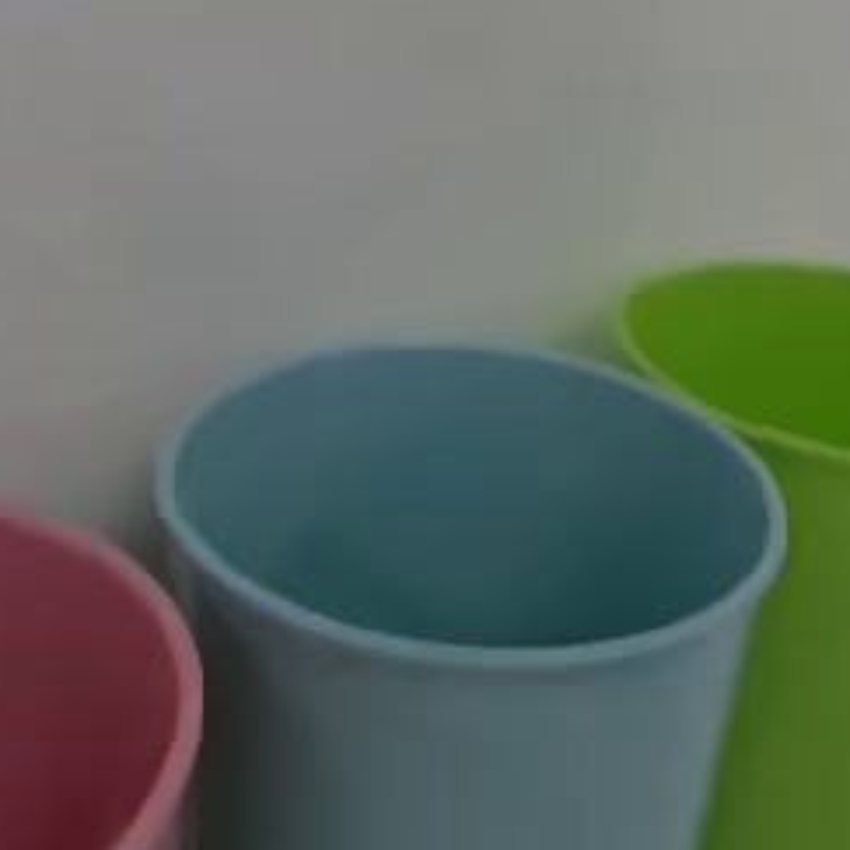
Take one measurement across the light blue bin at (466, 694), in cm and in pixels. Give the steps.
Actual size: about 13.1 cm
Edge pixels: (198, 821), (701, 799)
Size in the image = sqrt((701 - 198)^2 + (821 - 799)^2) = 503 px
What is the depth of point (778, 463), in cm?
40.4
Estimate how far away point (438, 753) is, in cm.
31.0
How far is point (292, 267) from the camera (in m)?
0.428
